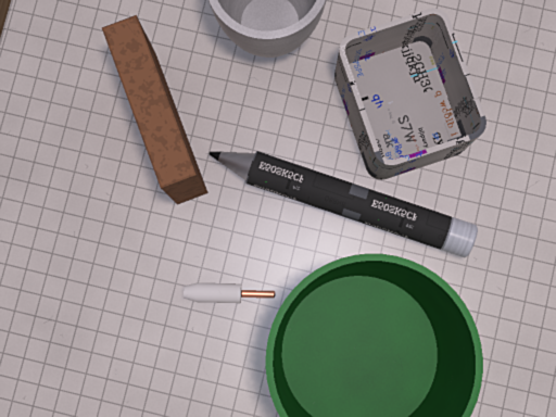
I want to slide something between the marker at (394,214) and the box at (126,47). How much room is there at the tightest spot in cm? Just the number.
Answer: 0.8
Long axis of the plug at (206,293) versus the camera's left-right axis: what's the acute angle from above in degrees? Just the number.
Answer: 2
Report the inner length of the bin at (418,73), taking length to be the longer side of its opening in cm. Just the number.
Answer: 6.4
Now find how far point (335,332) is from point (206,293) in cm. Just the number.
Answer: 7.0
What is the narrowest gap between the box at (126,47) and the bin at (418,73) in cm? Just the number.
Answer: 8.5
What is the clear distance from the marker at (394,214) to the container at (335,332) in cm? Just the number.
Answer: 2.1
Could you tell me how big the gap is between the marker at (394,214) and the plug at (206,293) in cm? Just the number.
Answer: 4.9
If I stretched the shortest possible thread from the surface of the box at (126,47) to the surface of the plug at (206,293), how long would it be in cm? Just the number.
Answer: 4.4
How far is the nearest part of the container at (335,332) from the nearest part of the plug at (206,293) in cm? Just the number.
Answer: 1.0
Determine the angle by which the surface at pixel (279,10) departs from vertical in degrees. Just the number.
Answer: 90
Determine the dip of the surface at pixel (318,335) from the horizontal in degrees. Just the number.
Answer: 0
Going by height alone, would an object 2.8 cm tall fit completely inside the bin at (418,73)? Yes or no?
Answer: Yes.
